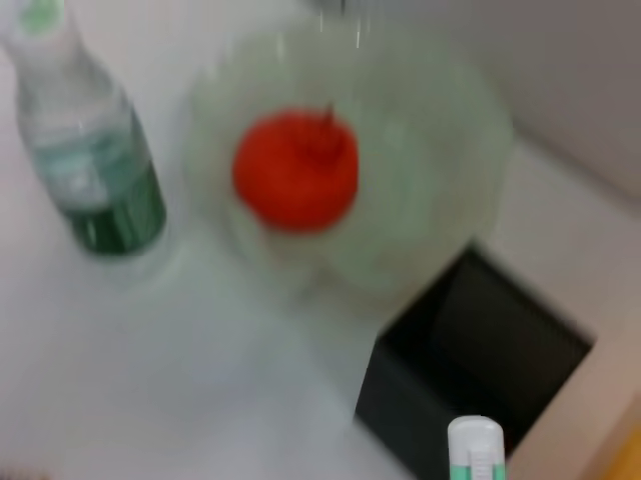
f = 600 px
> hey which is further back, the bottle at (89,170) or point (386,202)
Point (386,202)
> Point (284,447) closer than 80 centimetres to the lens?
Yes
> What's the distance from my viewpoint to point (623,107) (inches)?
16.1 inches
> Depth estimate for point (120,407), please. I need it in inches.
14.2 inches
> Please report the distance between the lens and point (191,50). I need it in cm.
52.4 centimetres
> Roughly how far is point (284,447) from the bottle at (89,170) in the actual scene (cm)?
18.8 centimetres
